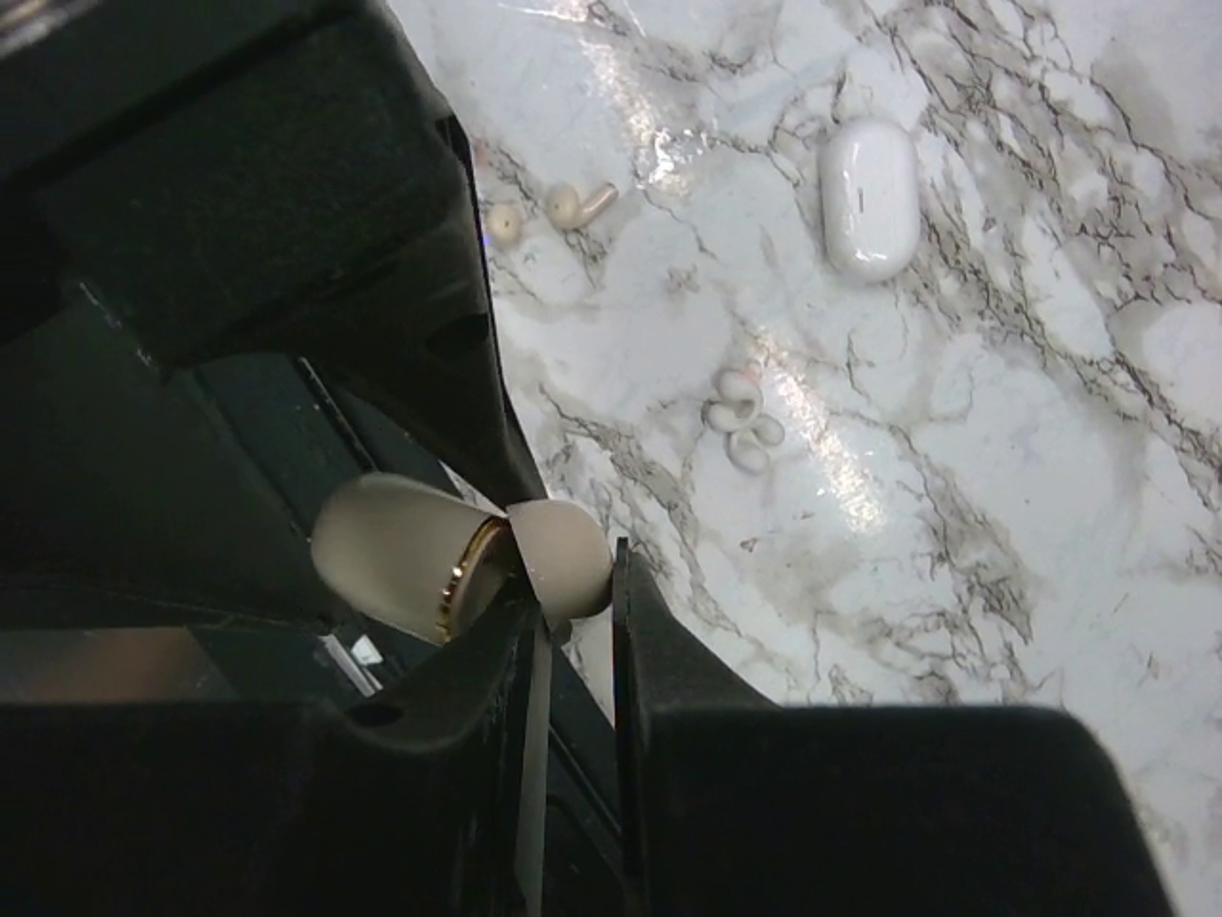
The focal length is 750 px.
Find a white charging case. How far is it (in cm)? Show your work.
Position in the image: (867, 163)
Endpoints: (864, 119), (876, 281)
Size in pixels = sqrt((876 - 864)^2 + (281 - 119)^2) = 162 px
Actual size: about 6.7 cm
Depth = focal length * actual size / size in pixels = 750 * 6.7 / 162 = 31.0 cm
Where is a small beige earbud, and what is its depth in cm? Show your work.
Position in the image: (569, 211)
Endpoints: (547, 207), (608, 207)
Size in pixels = 608 - 547 = 61 px
Actual size: about 2.7 cm
Depth = focal length * actual size / size in pixels = 750 * 2.7 / 61 = 33.2 cm
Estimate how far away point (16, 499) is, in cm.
9.4
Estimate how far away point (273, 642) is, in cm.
38.0
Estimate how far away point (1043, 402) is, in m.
0.354
